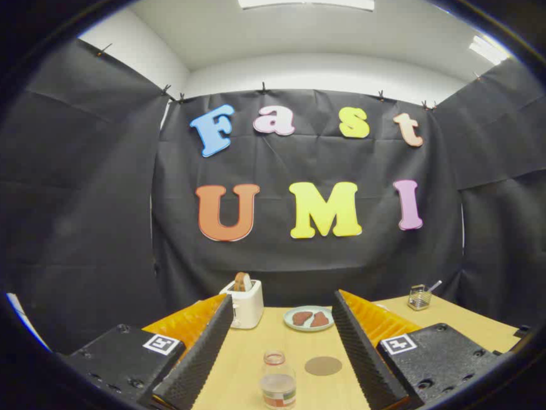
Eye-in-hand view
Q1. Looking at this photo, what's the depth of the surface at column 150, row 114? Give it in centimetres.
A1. Around 95 centimetres

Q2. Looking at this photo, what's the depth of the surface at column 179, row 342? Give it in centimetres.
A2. Around 6 centimetres

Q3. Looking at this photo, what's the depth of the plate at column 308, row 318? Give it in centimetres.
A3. Around 64 centimetres

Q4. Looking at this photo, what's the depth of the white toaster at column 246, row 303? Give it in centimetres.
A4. Around 59 centimetres

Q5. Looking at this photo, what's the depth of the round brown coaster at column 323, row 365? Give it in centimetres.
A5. Around 35 centimetres

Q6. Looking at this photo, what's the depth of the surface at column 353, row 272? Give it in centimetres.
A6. Around 86 centimetres

